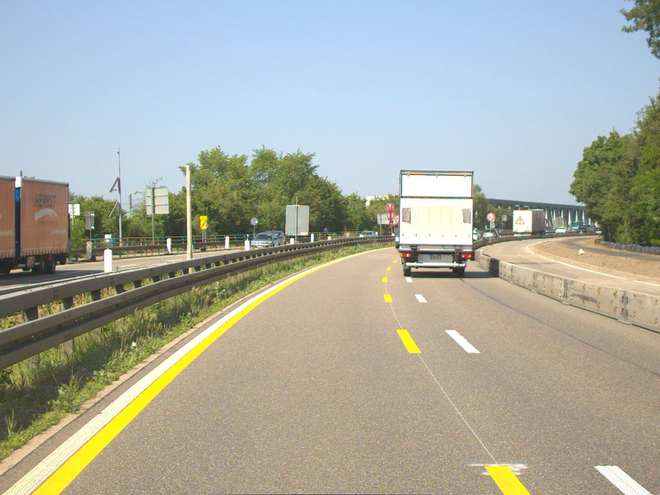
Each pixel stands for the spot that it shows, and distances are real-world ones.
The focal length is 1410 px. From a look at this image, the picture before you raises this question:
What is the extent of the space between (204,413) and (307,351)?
6.19 metres

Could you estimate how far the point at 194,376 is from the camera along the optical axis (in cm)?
1491

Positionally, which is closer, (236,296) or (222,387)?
(222,387)

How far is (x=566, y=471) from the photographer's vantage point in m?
9.17

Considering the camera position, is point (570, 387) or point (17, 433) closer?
point (17, 433)

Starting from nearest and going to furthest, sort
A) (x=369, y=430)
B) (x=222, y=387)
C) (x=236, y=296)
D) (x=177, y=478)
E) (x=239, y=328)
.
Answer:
1. (x=177, y=478)
2. (x=369, y=430)
3. (x=222, y=387)
4. (x=239, y=328)
5. (x=236, y=296)

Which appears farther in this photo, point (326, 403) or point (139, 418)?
point (326, 403)

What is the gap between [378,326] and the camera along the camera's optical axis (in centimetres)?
2315

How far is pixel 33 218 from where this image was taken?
57.1m

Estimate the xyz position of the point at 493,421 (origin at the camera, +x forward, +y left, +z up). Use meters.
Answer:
(11.57, -1.33, -1.41)

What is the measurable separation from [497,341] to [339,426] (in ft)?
29.5

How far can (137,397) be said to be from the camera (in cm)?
1310

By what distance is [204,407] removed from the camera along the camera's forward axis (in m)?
12.3

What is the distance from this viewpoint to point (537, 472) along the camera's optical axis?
909 cm

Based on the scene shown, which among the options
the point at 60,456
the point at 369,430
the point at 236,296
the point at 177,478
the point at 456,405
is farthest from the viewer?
the point at 236,296

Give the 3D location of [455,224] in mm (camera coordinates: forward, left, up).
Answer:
(43546, -3863, 711)

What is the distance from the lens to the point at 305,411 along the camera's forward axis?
481 inches

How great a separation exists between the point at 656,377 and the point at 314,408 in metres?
4.56

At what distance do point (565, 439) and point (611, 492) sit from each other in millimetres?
2100

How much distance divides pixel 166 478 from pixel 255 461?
0.91 m

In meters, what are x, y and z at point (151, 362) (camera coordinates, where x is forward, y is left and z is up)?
(15.76, 1.99, -1.28)

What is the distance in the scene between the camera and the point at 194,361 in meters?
16.7

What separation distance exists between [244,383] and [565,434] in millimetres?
4599
